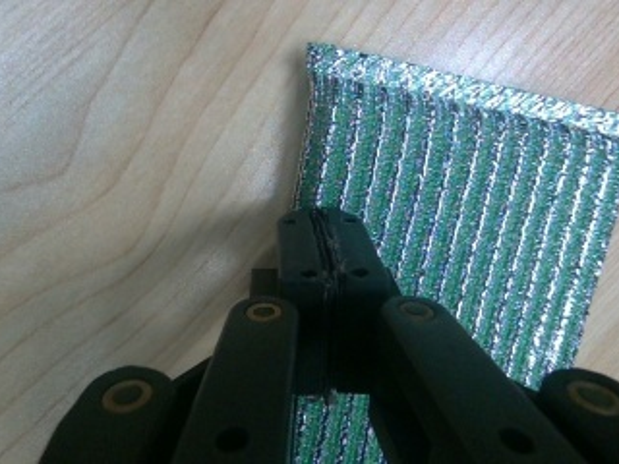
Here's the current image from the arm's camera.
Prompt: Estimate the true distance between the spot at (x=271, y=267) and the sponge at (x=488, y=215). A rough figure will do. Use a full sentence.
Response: The spot at (x=271, y=267) and the sponge at (x=488, y=215) sit about 59mm from each other.

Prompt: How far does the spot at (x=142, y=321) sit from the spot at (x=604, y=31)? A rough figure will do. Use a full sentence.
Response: Taking depth into account, the spot at (x=604, y=31) and the spot at (x=142, y=321) are 162mm apart.

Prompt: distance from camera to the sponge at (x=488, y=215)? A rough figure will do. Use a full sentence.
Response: Along the camera's viewing axis, the sponge at (x=488, y=215) is 115mm out.

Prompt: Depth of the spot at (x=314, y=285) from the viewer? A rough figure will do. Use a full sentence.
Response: The distance from the camera to the spot at (x=314, y=285) is 78mm.

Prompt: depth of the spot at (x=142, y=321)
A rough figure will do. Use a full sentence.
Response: The distance between the lens and the spot at (x=142, y=321) is 107mm.

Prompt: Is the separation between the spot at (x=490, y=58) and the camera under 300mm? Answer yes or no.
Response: yes

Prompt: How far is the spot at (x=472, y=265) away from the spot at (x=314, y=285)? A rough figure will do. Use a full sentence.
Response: The spot at (x=314, y=285) lies at a distance from the spot at (x=472, y=265) of about 58mm.

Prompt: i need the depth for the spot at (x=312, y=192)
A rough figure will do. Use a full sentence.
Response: The z-distance from the camera to the spot at (x=312, y=192) is 97mm.

